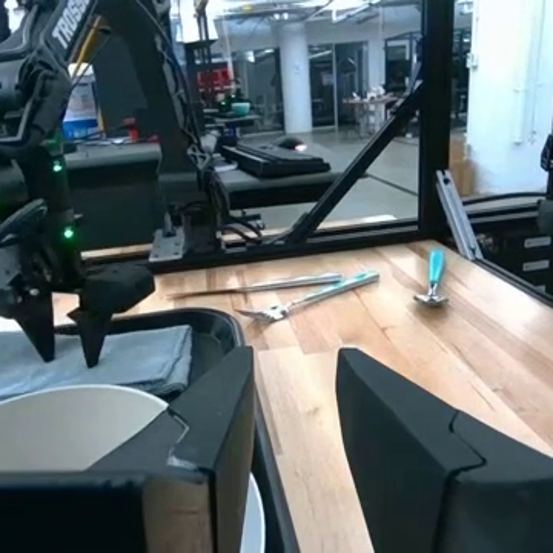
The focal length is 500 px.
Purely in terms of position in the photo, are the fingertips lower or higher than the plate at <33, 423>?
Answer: higher
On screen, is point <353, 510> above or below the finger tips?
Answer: below
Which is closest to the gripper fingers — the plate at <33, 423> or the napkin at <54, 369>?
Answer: plate
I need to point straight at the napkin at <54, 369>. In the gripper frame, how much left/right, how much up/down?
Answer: 7.8 inches left / 7.3 inches down
